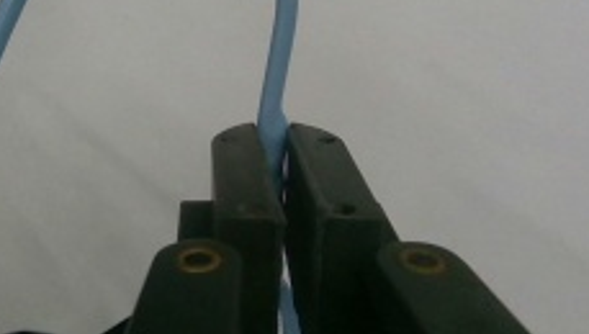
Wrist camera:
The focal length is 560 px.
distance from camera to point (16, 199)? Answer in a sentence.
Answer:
The z-distance from the camera to point (16, 199) is 19.0 centimetres.
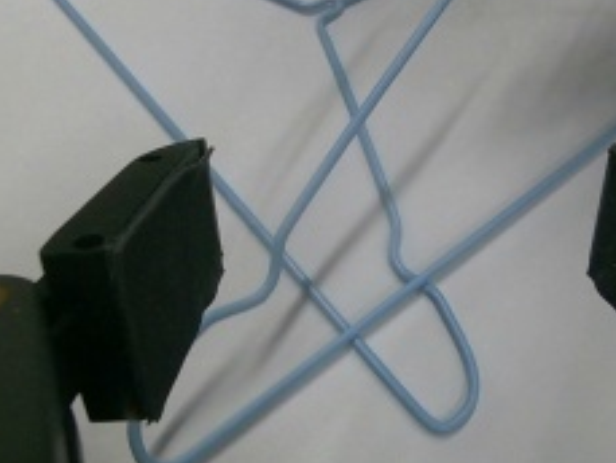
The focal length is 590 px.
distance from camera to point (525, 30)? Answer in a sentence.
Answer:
The z-distance from the camera to point (525, 30) is 32.1 centimetres.
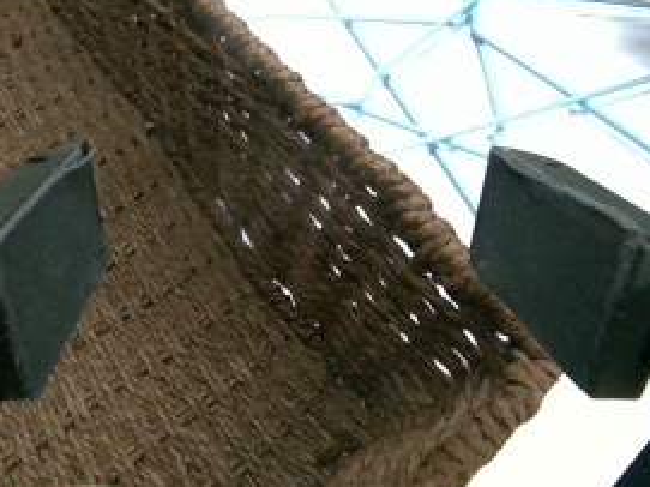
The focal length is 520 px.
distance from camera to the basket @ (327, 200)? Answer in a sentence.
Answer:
The z-distance from the camera to the basket @ (327, 200) is 15.9 centimetres.
